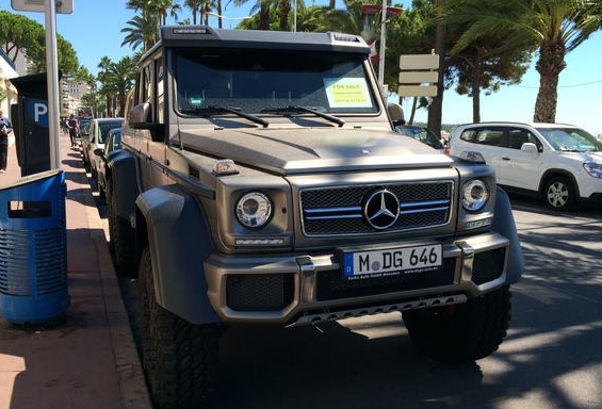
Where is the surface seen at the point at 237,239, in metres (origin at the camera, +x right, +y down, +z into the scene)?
(-0.31, 0.17, 2.83)

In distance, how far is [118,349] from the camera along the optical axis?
12.9 feet

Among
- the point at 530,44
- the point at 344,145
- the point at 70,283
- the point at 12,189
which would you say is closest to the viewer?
the point at 344,145

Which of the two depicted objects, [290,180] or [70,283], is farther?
[70,283]

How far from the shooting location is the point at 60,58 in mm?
73358

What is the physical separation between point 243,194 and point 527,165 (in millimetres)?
10116

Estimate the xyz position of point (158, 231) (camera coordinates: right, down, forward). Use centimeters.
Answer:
(-70, 13, 289)

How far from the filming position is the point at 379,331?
4.61 metres

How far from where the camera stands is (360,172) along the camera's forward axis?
3059 millimetres

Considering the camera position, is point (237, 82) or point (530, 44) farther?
point (530, 44)

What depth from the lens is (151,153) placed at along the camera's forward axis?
4478 millimetres

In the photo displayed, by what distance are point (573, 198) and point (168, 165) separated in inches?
361

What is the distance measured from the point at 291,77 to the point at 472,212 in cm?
172

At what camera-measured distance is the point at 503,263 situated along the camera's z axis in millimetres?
3364

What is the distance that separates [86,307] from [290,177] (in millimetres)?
2721

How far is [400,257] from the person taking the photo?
3016 millimetres

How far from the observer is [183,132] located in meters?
3.85

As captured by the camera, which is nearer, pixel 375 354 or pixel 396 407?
pixel 396 407

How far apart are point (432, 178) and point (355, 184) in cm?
46

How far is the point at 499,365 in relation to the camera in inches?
157

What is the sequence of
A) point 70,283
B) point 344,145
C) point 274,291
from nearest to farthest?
point 274,291
point 344,145
point 70,283

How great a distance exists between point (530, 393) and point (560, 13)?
1335 centimetres

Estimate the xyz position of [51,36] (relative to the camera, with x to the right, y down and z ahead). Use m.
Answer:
(-2.04, -1.37, 4.81)
